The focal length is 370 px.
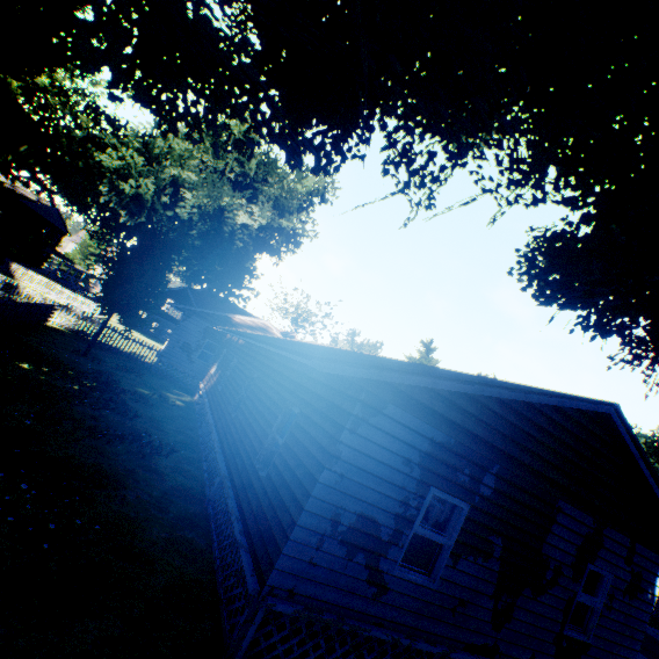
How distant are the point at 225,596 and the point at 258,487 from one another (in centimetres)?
185

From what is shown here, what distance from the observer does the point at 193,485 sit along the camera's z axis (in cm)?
1092

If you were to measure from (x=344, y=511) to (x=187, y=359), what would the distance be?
2211cm

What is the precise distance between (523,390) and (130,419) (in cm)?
1302

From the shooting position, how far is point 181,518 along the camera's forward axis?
29.0ft

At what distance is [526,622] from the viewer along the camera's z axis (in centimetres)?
761

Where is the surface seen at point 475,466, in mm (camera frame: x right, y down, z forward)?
(2776, 2616, 6988)

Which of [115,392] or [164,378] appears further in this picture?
[164,378]

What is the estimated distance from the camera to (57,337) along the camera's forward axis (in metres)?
20.4

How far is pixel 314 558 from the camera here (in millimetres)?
5871

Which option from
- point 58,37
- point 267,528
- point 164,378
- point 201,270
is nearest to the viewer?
point 267,528

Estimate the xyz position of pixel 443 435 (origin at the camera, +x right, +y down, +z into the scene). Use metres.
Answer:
(2.09, 1.93, 6.70)

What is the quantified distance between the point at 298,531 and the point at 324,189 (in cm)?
4406

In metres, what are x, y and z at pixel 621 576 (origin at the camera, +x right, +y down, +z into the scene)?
(7.01, 5.92, 8.72)

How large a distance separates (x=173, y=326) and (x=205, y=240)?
1877 centimetres

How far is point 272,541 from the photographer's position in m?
6.10

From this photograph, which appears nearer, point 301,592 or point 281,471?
point 301,592

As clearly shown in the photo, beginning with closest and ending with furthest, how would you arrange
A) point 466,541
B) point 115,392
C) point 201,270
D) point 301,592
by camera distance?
point 301,592, point 466,541, point 115,392, point 201,270

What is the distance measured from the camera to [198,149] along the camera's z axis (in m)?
40.3

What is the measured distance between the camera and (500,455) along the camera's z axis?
23.6ft

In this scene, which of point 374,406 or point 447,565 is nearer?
point 374,406

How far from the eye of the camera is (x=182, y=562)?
7.29 metres

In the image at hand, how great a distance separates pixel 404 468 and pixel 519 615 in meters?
4.47
